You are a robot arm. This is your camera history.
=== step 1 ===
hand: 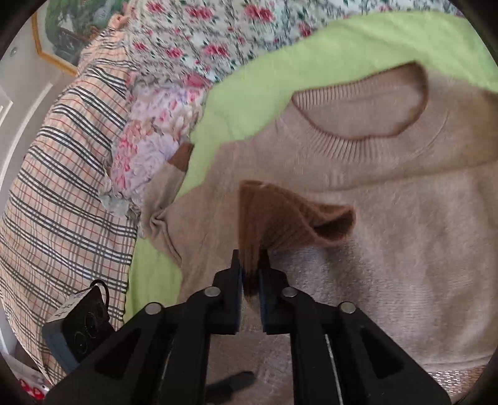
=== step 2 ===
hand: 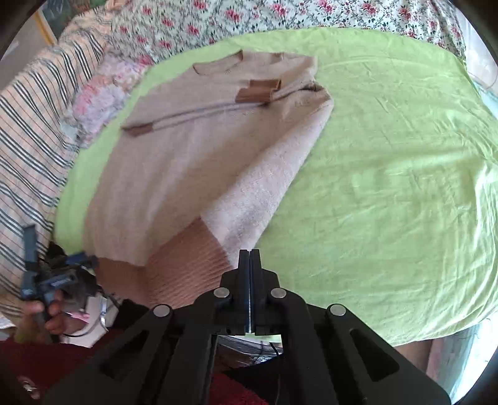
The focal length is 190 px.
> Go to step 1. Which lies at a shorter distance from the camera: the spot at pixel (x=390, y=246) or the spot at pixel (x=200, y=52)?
The spot at pixel (x=390, y=246).
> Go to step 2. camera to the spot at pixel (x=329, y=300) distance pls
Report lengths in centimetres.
Around 15.3 cm.
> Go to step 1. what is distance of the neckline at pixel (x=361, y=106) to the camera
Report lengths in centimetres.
Around 14.3 cm.
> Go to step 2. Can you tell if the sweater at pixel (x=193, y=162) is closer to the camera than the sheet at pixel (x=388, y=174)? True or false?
False.
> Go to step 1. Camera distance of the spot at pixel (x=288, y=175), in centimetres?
Around 18.1 cm.
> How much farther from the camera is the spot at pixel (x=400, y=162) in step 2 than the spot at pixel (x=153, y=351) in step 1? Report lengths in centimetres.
12.8 cm.
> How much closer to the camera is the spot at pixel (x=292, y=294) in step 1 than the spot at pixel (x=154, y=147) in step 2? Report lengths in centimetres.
23.6 cm.
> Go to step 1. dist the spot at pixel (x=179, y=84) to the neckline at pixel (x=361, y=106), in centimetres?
Around 46.2 cm.
